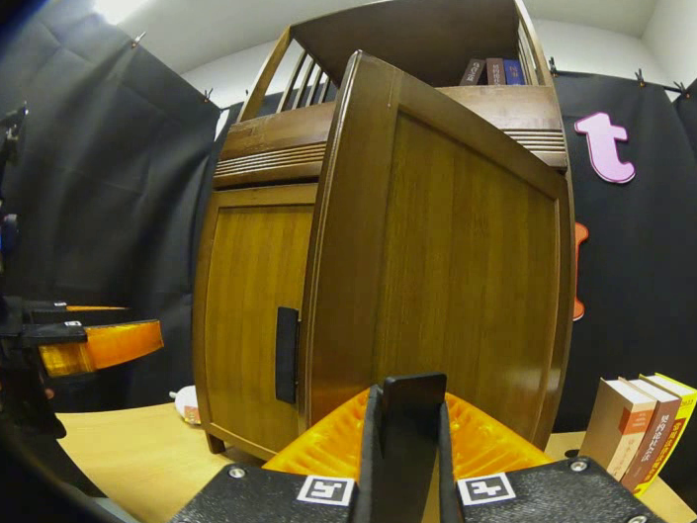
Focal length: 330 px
(1) How far would I have to move to get from the point at (329,202) to the point at (285,125) in a straight line?
A) 8 inches
B) 17 inches
Solution: B) 17 inches
(2) How far would I have to move to get from the point at (241,129) to the point at (160,178) in a straight line?
A) 31 inches
B) 56 inches
Solution: A) 31 inches
(3) How far would I have to move to get from the point at (435,68) to the point at (472,420) in a straight line?
A) 39 inches
B) 106 inches
C) 64 inches
D) 176 inches
Solution: A) 39 inches
(4) depth of the point at (435,68)
A) 29 inches
B) 7 inches
C) 12 inches
D) 19 inches
Solution: A) 29 inches
(5) Guess how far the point at (285,125) is from the lens.
A) 32 inches
B) 20 inches
Solution: B) 20 inches
(6) Camera distance of the point at (472,420)?
A) 8 inches
B) 31 inches
C) 16 inches
D) 4 inches
Solution: D) 4 inches
